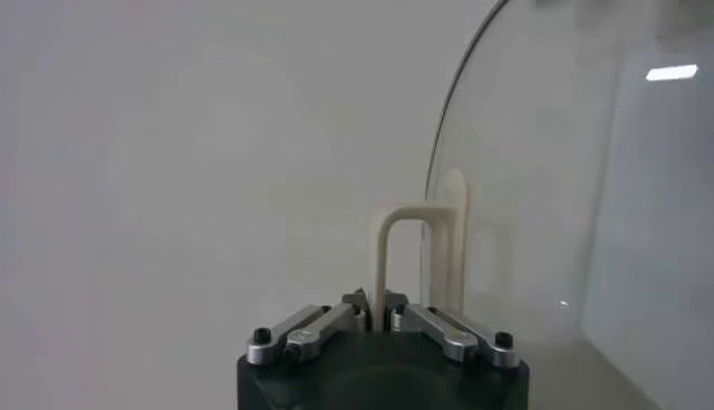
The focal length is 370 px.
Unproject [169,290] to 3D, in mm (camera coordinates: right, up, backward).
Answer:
(-301, -133, -579)

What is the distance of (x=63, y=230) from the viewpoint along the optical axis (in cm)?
57.3

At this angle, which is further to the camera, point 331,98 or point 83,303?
point 83,303

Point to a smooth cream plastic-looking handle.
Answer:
[450, 251]

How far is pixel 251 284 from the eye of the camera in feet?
1.871

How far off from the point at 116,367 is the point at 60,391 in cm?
11.3

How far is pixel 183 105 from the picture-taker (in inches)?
20.97

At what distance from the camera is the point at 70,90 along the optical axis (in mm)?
537

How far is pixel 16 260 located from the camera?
584 millimetres

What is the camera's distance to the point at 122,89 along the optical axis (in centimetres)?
53.3

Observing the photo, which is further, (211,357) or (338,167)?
(211,357)

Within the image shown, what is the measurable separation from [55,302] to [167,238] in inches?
9.02

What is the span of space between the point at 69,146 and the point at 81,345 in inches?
12.91

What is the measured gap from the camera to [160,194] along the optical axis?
55.5 cm

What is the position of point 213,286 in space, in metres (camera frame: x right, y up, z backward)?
(-0.228, -0.126, -0.574)

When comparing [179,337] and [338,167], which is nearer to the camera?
[338,167]

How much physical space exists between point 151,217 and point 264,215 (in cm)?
17.9

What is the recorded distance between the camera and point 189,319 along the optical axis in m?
0.585
